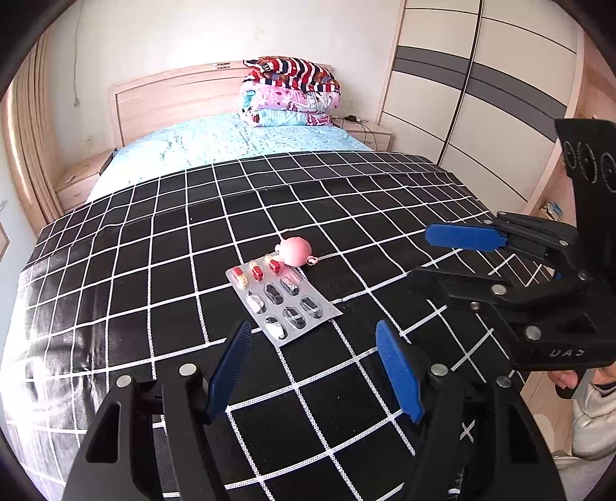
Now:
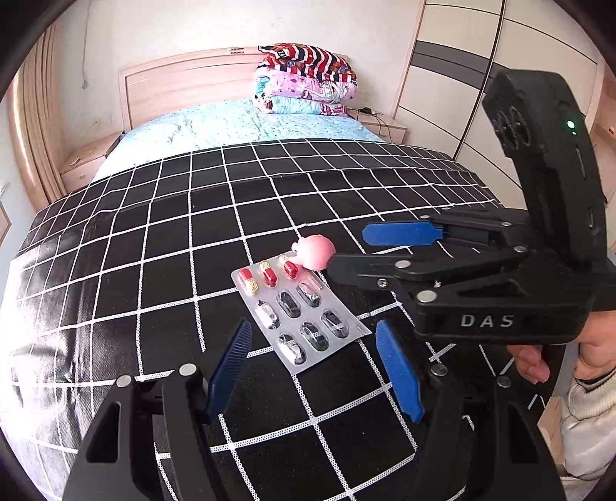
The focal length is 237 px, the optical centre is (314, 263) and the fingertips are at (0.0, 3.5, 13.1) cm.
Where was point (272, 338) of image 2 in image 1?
[260, 320]
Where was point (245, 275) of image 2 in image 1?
[237, 272]
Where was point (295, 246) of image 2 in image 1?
[277, 247]
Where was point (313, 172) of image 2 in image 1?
[295, 183]
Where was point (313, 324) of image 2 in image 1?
[294, 308]
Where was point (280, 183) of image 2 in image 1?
[266, 195]
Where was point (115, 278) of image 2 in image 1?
[125, 281]
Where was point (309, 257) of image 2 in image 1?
[289, 256]
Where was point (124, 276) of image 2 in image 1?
[133, 279]
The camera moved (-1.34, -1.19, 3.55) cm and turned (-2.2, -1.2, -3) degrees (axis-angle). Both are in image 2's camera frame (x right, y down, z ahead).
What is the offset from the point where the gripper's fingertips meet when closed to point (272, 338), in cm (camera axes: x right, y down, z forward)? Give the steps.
Match in image 1: (260, 320)
Lens distortion: small
Corrected for the turn = (260, 320) rotated by (2.2, 1.2, 3) degrees = (263, 307)
Shift in y = 307 - 338 = -31 px
Pixels from centre = 307 - 263 = 44 px
Depth = (focal length * move down - pixels from centre * move ahead) / shift = (237 * (-1.19) - 44 * 3.55) / (-31) = (-282.03 - 156.2) / (-31) = -438.23 / (-31) = 14.1 cm
Right of the camera ≈ -2.6 cm
Down from the camera ≈ 4.6 cm
Offset = (right, down, depth) - fingertips = (-2.6, 4.6, 14.1) - (0.0, 3.5, 13.1) = (-2.6, 1.1, 1.0) cm
Between the fingers? maybe
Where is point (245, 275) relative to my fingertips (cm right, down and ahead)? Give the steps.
Match in image 1: (237, 272)
Lens distortion: small
Corrected for the turn = (237, 272) rotated by (2.2, 1.2, 3) degrees = (242, 259)
Shift in y = 259 - 275 = -16 px
Pixels from centre = 259 - 263 = -4 px
Depth = (focal length * move down - pixels from centre * move ahead) / shift = (237 * (-1.19) - (-4) * 3.55) / (-16) = (-282.03 - (-14.2)) / (-16) = -267.83 / (-16) = 16.7 cm
Right of the camera = (x - centre x) * depth / focal length = (245 - 314) * 16.7 / 237 = -4.9 cm
Down from the camera = (y - centre y) * depth / focal length = (275 - 263) * 16.7 / 237 = 0.8 cm
Offset = (right, down, depth) - fingertips = (-4.9, 0.8, 16.7) - (0.0, 3.5, 13.1) = (-4.9, -2.7, 3.6) cm
Between the fingers? no
